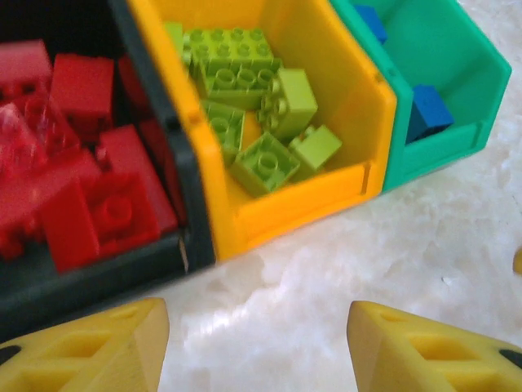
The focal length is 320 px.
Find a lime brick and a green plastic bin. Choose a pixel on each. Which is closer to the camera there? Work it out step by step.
Lime brick: pixel (263, 167), depth ≈ 21.1 cm
Green plastic bin: pixel (435, 46), depth ≈ 26.2 cm
Comparison: 21.1 < 26.2
Closer: lime brick
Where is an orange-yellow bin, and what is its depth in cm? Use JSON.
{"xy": [305, 33], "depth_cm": 21.6}
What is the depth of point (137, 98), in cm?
16.0
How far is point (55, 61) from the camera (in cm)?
18.3
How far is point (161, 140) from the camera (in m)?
0.146
